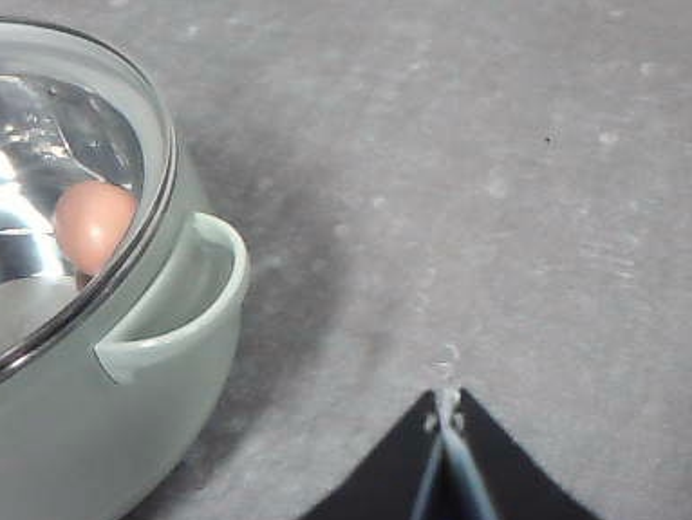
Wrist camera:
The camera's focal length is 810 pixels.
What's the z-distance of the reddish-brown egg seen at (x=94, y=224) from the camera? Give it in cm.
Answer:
40.7cm
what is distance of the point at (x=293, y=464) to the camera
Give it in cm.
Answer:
39.9cm
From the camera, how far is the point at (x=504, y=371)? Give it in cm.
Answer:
41.8cm
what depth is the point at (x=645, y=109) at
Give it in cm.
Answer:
53.7cm
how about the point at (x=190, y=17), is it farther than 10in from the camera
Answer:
yes
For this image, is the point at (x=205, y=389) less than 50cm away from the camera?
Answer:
yes
